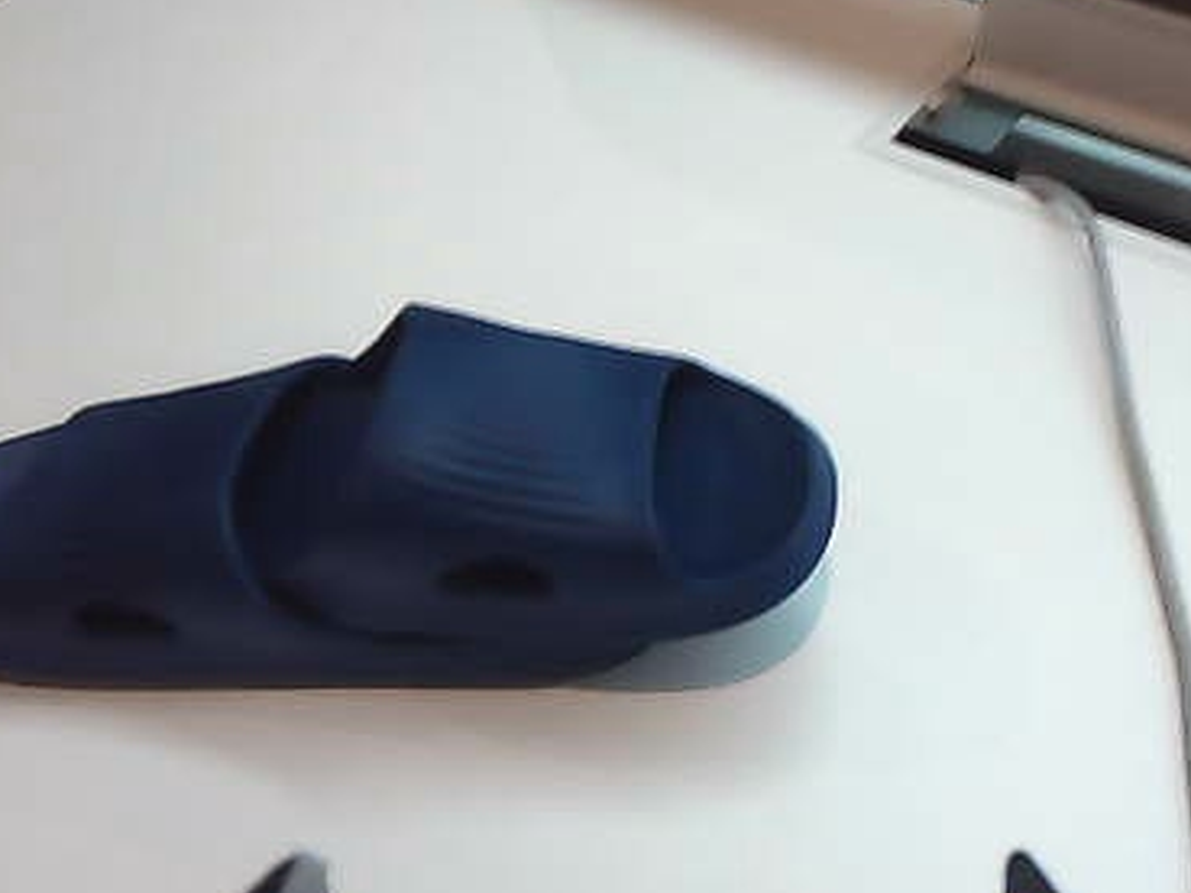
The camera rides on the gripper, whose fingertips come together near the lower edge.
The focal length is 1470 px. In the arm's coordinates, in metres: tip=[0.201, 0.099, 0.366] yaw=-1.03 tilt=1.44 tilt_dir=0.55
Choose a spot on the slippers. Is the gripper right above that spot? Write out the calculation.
Slippers: pixel (364, 512)
Going straight down, the gripper lands: below the image
Error right in the image ≈ -0.133 m
Error up in the image ≈ 0.255 m
Image right, in the arm's axes = (cos(yaw), sin(yaw)) = (cos(-1.03), sin(-1.03)) = (0.515, -0.857)
Image up, in the arm's axes = (-sin(yaw), cos(yaw)) = (0.857, 0.515)
Move = error right × image right + error up × image up = -0.133 × (0.515, -0.857) + 0.255 × (0.857, 0.515) = (0.150, 0.245) m
Goal = tip + move = (0.201, 0.099) + (0.150, 0.245) = (0.351, 0.344) m
Distance to move = √(0.150² + 0.245²) = 0.287 m
Lined up (within 0.02 m)? 0.287 ≥ 0.02, so no
